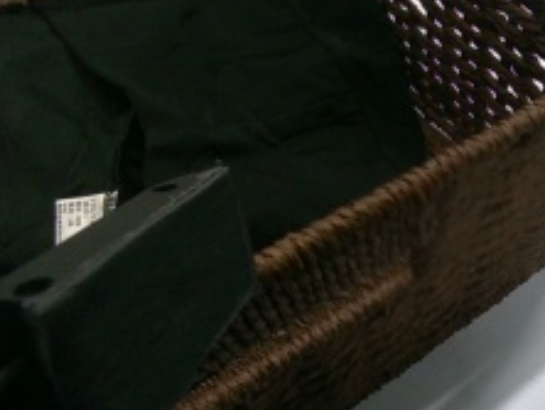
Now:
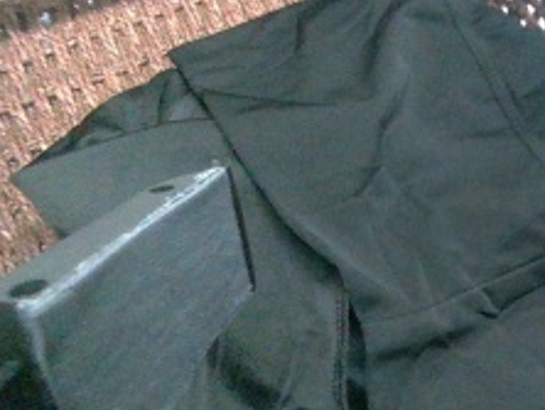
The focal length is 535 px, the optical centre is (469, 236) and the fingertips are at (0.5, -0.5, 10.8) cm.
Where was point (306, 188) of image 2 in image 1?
[113, 52]
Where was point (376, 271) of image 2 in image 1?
[164, 101]
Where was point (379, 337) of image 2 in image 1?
[158, 139]
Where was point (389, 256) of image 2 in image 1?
[181, 98]
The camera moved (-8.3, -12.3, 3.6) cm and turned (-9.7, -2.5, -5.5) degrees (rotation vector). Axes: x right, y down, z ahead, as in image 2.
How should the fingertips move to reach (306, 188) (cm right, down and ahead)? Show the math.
Same point in image 1: (113, 52)
Lens distortion: small
With the camera's turn undone = (113, 52) rotated by (9.7, 2.5, 5.5) degrees = (143, -85)
Shift in y = -85 − 188 = -273 px
Pixels from centre = -85 − 236 = -321 px
Depth = (focal length × move down − pixels from centre × move ahead) ÷ shift = (535 × (-12.3) − (-321) × 3.6) ÷ (-273) = (-6580.5 − (-1155.6)) ÷ (-273) = -5424.9 ÷ (-273) = 19.9 cm
Right of the camera = (x − centre x) × depth ÷ focal length = (306 − 469) × 19.9 ÷ 535 = -6.1 cm
Down from the camera = (y − centre y) × depth ÷ focal length = (188 − 236) × 19.9 ÷ 535 = -1.8 cm
Offset = (right, down, depth) − fingertips = (-6.1, -1.8, 19.9) − (0.5, -0.5, 10.8) = (-6.6, -1.3, 9.1) cm
Between the fingers? no
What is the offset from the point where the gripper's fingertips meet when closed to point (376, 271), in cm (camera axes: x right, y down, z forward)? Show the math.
Same point in image 1: (164, 101)
Lens distortion: small
With the camera's turn undone = (164, 101) rotated by (9.7, 2.5, 5.5) degrees = (195, -25)
Shift in y = -25 − 271 = -296 px
Pixels from centre = -25 − 236 = -261 px
Depth = (focal length × move down − pixels from centre × move ahead) ÷ shift = (535 × (-12.3) − (-261) × 3.6) ÷ (-296) = (-6580.5 − (-939.6)) ÷ (-296) = -5640.9 ÷ (-296) = 19.1 cm
Right of the camera = (x − centre x) × depth ÷ focal length = (376 − 469) × 19.1 ÷ 535 = -3.3 cm
Down from the camera = (y − centre y) × depth ÷ focal length = (271 − 236) × 19.1 ÷ 535 = 1.2 cm
Offset = (right, down, depth) − fingertips = (-3.3, 1.2, 19.1) − (0.5, -0.5, 10.8) = (-3.8, 1.7, 8.3) cm
Between the fingers? no
